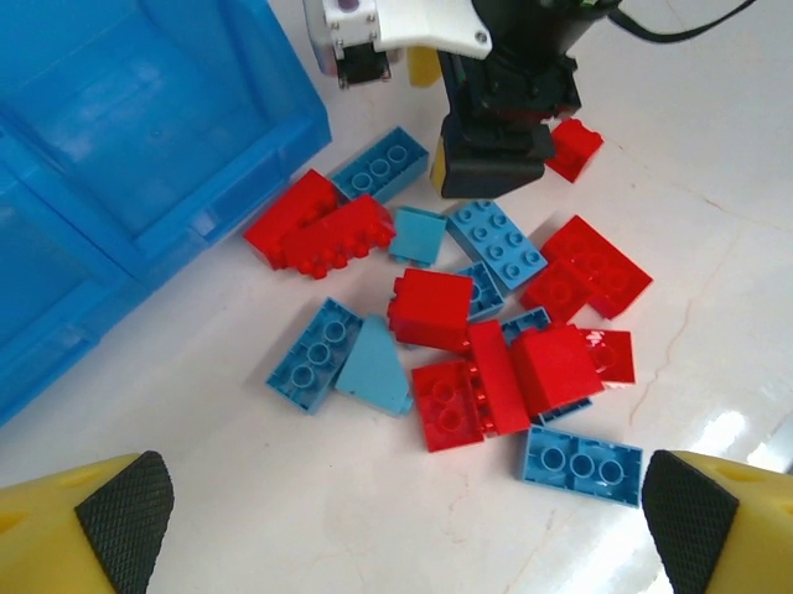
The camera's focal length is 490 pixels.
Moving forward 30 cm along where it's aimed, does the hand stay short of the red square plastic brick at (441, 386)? no
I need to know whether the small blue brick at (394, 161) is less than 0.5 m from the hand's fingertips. yes
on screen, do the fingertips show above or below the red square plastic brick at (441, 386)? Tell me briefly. In the image, the fingertips are below the red square plastic brick at (441, 386).
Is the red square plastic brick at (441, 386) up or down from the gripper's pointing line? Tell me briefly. Go down.
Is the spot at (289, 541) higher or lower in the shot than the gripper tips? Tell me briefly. The spot at (289, 541) is lower in the shot.
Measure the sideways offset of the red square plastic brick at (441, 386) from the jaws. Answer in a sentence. The left/right displacement of the red square plastic brick at (441, 386) relative to the tool tip is 2 cm to the right.
